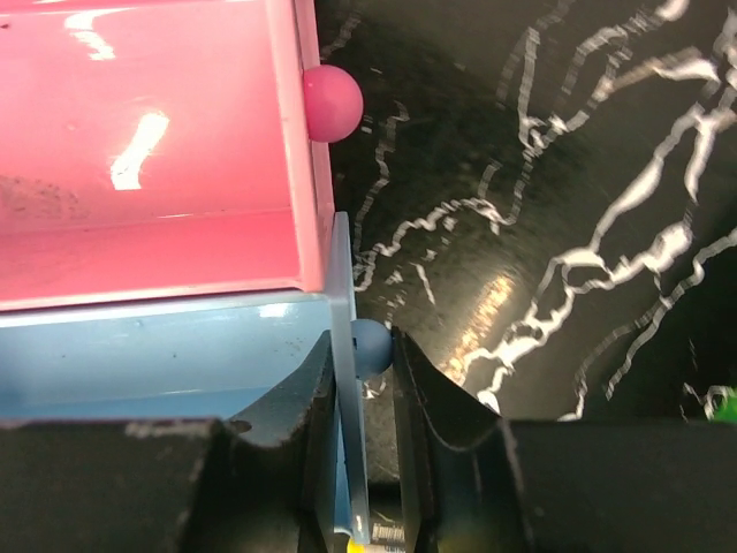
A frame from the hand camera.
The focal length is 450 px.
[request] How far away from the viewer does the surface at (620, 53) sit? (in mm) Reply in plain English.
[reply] Approximately 153 millimetres.
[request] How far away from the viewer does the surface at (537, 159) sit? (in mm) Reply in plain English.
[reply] Approximately 164 millimetres.
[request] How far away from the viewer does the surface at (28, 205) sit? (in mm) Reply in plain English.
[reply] Approximately 136 millimetres.
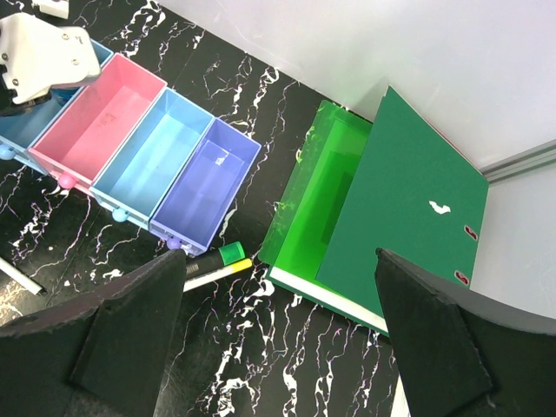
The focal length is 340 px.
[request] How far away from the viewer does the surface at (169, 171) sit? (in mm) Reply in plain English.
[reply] Approximately 492 millimetres.
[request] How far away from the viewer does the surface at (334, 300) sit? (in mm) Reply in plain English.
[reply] Approximately 529 millimetres.
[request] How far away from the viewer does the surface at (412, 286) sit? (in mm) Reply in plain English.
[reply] Approximately 106 millimetres.
